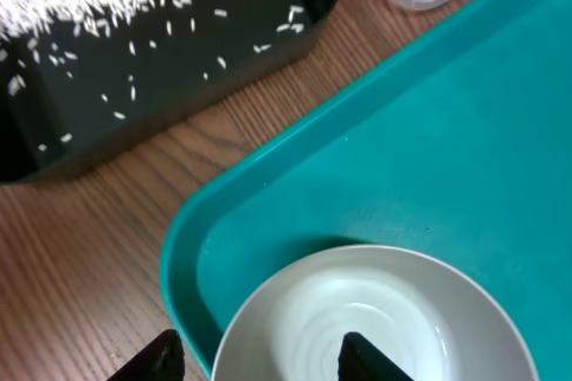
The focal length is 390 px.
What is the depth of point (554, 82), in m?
0.188
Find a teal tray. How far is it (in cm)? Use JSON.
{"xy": [464, 161], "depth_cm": 19.0}
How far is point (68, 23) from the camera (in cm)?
21.2
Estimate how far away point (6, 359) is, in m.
0.205
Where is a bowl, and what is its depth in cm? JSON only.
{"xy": [383, 291], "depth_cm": 18.1}
